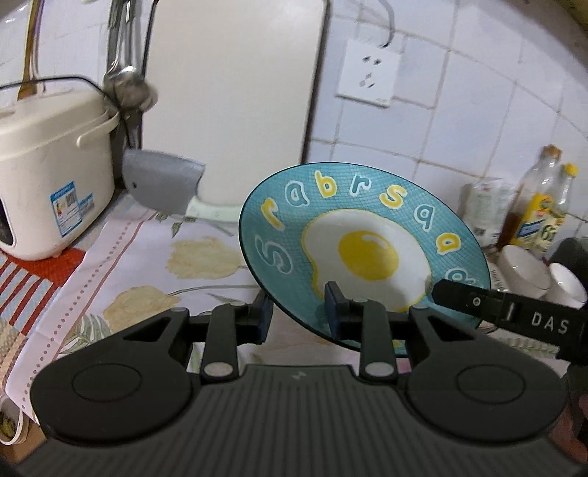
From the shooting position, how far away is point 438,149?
0.414 metres

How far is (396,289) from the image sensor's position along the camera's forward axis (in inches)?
7.44

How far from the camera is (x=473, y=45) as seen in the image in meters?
0.301

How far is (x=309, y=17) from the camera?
0.297 metres

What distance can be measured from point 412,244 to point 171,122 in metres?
0.374

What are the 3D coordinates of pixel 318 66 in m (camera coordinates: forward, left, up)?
(0.351, -0.033, 0.233)

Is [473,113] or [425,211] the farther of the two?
[473,113]

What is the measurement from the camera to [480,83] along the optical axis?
336mm

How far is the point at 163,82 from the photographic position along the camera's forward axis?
0.344 meters

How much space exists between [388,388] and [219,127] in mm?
395

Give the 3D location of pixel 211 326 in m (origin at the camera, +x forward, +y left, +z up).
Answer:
(0.082, 0.027, -0.032)

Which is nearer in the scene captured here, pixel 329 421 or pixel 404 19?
pixel 329 421

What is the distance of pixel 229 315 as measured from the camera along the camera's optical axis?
0.296 feet

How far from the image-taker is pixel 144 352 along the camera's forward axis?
61mm

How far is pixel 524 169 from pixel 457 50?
282 mm

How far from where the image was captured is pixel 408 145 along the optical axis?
417 millimetres

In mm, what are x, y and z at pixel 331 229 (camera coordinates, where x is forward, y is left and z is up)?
(226, -29, -2)

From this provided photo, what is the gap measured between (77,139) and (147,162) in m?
0.137

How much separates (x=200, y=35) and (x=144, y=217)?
0.969 ft

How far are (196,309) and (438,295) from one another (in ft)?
0.792

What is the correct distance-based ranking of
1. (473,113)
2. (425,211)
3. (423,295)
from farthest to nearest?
(473,113)
(425,211)
(423,295)

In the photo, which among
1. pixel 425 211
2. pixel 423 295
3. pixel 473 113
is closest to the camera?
pixel 423 295

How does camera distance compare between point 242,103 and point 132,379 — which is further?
point 242,103
